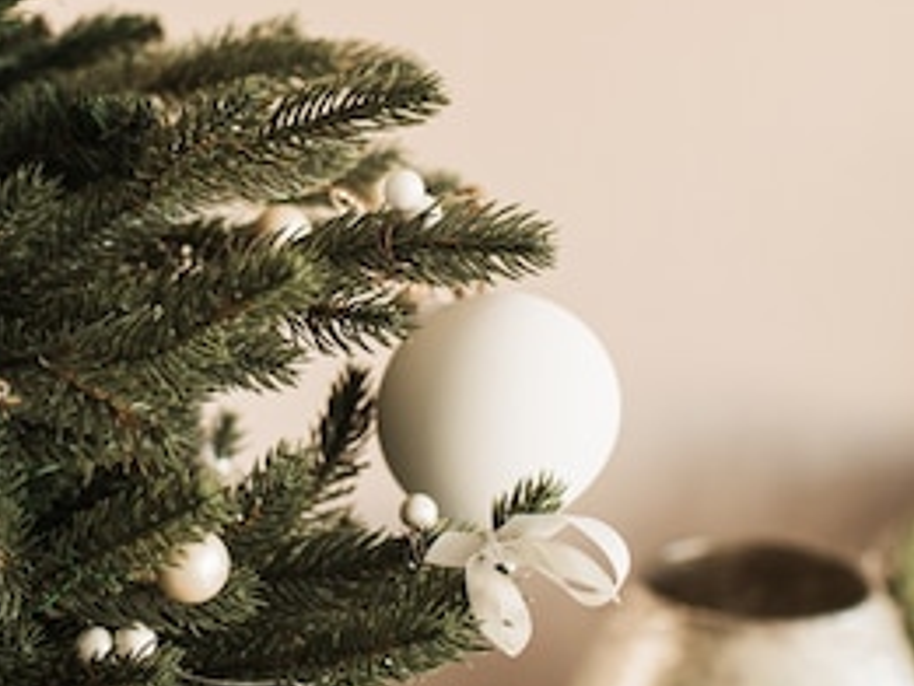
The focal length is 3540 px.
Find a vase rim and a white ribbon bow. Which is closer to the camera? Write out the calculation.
Vase rim: at (758, 579), depth: about 164.0 cm
White ribbon bow: at (530, 558), depth: about 97.5 cm
Compare the depths: 97.5 < 164.0
Closer to the camera: white ribbon bow
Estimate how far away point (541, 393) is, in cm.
100.7
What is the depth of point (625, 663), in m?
1.574
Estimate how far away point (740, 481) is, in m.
1.717
